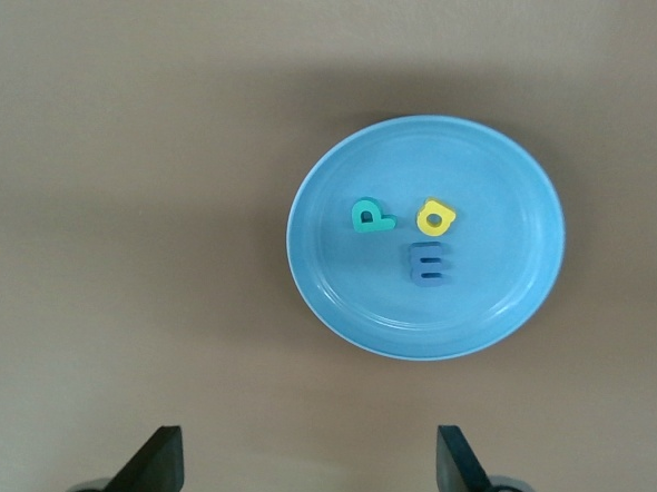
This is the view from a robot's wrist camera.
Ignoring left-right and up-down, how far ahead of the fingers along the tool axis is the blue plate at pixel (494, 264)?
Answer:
Ignoring sideways offset, the blue plate at pixel (494, 264) is ahead of the fingertips along the gripper's pointing direction by 17.3 centimeters.
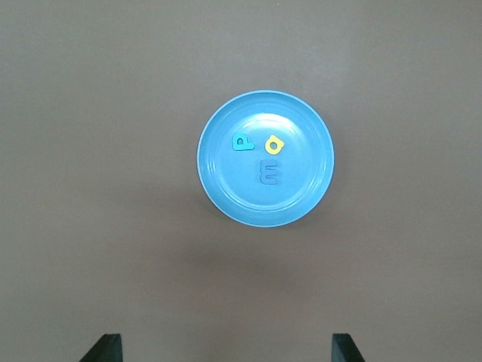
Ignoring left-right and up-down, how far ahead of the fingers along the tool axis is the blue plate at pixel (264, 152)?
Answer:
Ignoring sideways offset, the blue plate at pixel (264, 152) is ahead of the fingertips along the gripper's pointing direction by 37.9 centimeters.
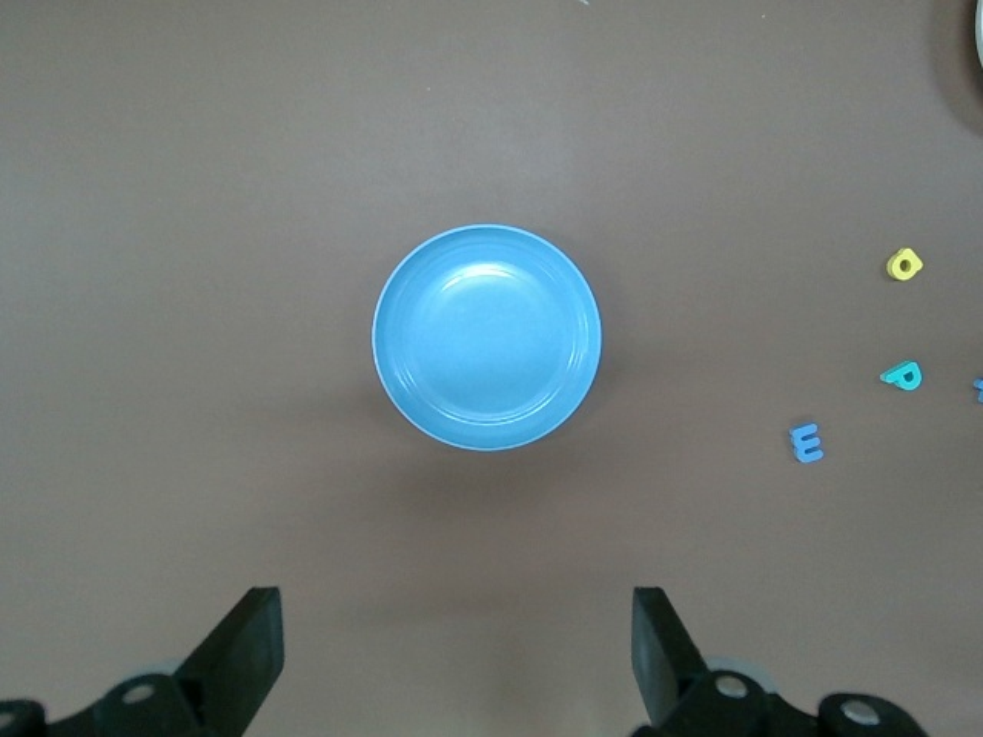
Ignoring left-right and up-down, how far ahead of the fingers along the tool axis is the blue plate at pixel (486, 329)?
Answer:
Ignoring sideways offset, the blue plate at pixel (486, 329) is ahead of the fingertips along the gripper's pointing direction by 37.6 centimeters.
